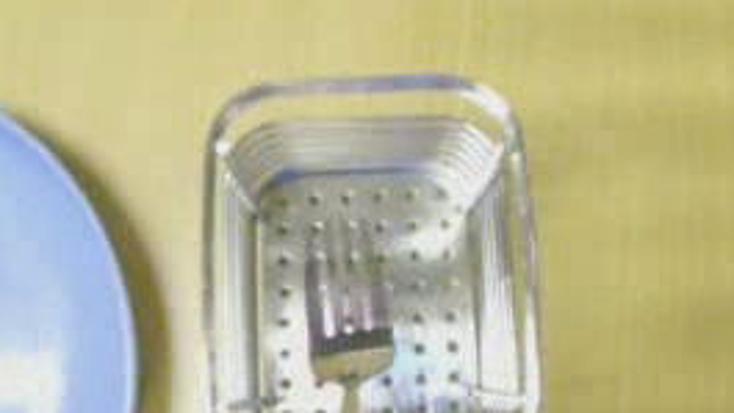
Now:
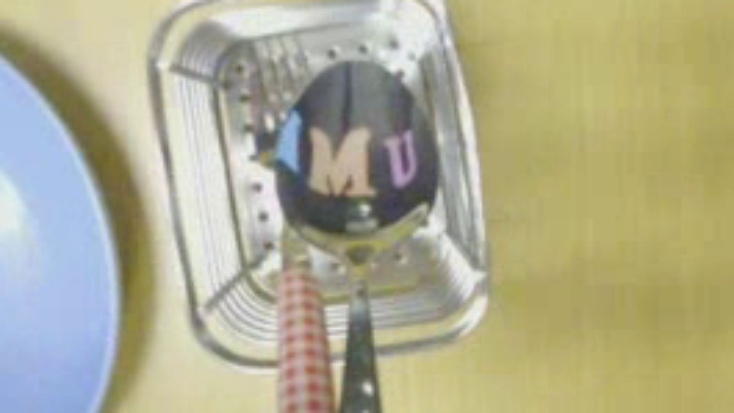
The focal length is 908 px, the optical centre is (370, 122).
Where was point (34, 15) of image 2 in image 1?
[84, 120]
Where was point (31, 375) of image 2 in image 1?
out of view
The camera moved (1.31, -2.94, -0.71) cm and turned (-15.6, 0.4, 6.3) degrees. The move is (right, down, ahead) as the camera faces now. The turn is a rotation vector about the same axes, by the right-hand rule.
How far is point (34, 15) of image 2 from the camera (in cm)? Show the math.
Same point in image 1: (84, 120)
Lens distortion: too large to triangulate
Depth by eye ~ 31.8 cm
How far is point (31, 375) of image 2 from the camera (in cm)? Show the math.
Same point in image 1: out of view, so can't triangulate
Depth by eye ~ 30.6 cm
